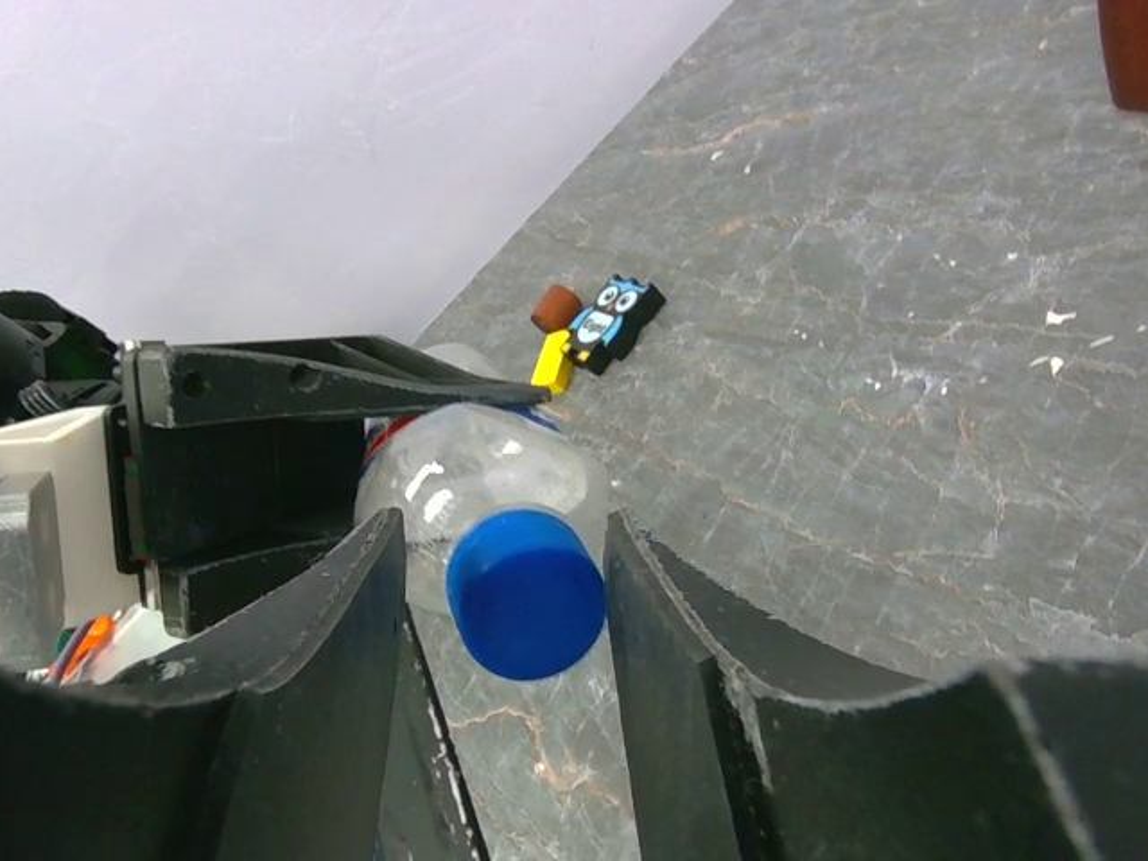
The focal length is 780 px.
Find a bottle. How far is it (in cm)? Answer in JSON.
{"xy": [476, 467], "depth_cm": 18.7}
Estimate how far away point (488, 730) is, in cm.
41.0
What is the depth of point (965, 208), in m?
0.392
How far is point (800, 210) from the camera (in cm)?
48.0
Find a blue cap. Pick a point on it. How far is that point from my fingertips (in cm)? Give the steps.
Where the fingertips would meet: pixel (504, 520), depth ≈ 15.0 cm
Blue cap: pixel (524, 578), depth ≈ 14.4 cm
Forward = object depth − fingertip depth = 14.4 − 15.0 = -0.6 cm
Right of the fingertips ≈ 0.4 cm
Down from the fingertips ≈ 1.0 cm
Straight-line distance = √(forward² + right² + down²) = √((-0.6)² + 0.4² + 1.0²) = 1.2 cm
